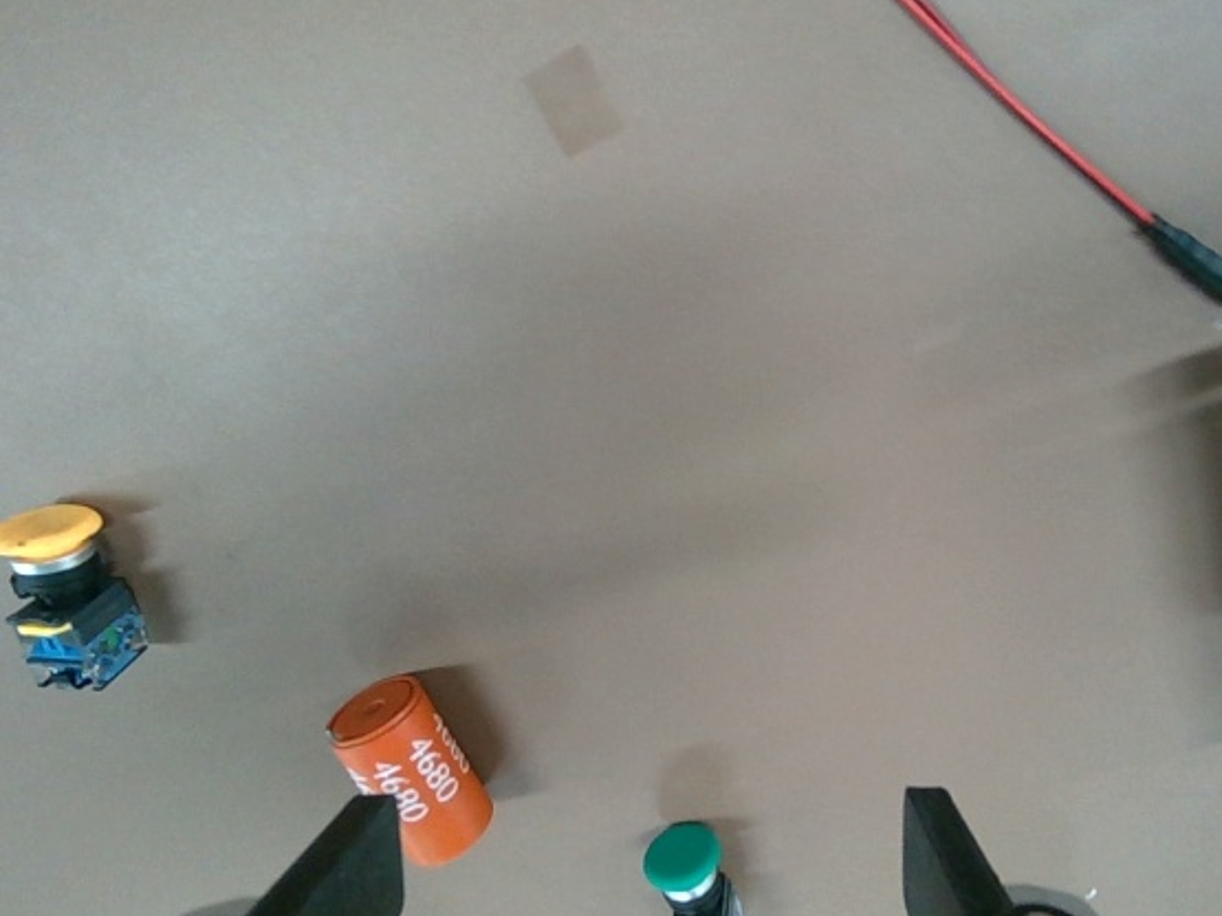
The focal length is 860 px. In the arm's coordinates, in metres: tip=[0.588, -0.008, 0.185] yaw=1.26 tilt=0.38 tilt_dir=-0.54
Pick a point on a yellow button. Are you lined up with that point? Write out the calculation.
Yellow button: at (40, 533)
Spot straight below the gripper: (727, 429)
Offset right in the image ≈ -0.288 m
Offset up in the image ≈ -0.041 m
Image right, in the arm's axes = (cos(yaw), sin(yaw)) = (cos(1.26), sin(1.26)) = (0.306, 0.952)
Image up, in the arm's axes = (-sin(yaw), cos(yaw)) = (-0.952, 0.306)
Move = offset right · image right + offset up · image up = -0.288 · (0.306, 0.952) + (-0.041) · (-0.952, 0.306) = (-0.049, -0.287) m
Goal = tip + move = (0.588, -0.008) + (-0.049, -0.287) = (0.539, -0.295) m
Distance to move = √((-0.049)² + (-0.287)²) = 0.291 m
Lined up (within 0.02 m)? 0.291 ≥ 0.02, so no
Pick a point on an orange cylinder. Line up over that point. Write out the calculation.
Orange cylinder: at (393, 743)
Spot straight below the gripper: (727, 429)
Offset right in the image ≈ -0.146 m
Offset up in the image ≈ -0.134 m
Image right, in the arm's axes = (cos(yaw), sin(yaw)) = (cos(1.26), sin(1.26)) = (0.306, 0.952)
Image up, in the arm's axes = (-sin(yaw), cos(yaw)) = (-0.952, 0.306)
Move = offset right · image right + offset up · image up = -0.146 · (0.306, 0.952) + (-0.134) · (-0.952, 0.306) = (0.083, -0.180) m
Goal = tip + move = (0.588, -0.008) + (0.083, -0.180) = (0.671, -0.188) m
Distance to move = √(0.083² + (-0.180)²) = 0.198 m
Lined up already (within 0.02 m)? 0.198 ≥ 0.02, so no
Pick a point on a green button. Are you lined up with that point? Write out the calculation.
Green button: at (683, 857)
Spot straight below the gripper: (727, 429)
Offset right in the image ≈ -0.022 m
Offset up in the image ≈ -0.214 m
Image right, in the arm's axes = (cos(yaw), sin(yaw)) = (cos(1.26), sin(1.26)) = (0.306, 0.952)
Image up, in the arm's axes = (-sin(yaw), cos(yaw)) = (-0.952, 0.306)
Move = offset right · image right + offset up · image up = -0.022 · (0.306, 0.952) + (-0.214) · (-0.952, 0.306) = (0.197, -0.086) m
Goal = tip + move = (0.588, -0.008) + (0.197, -0.086) = (0.785, -0.094) m
Distance to move = √(0.197² + (-0.086)²) = 0.215 m
Lined up (within 0.02 m)? 0.215 ≥ 0.02, so no
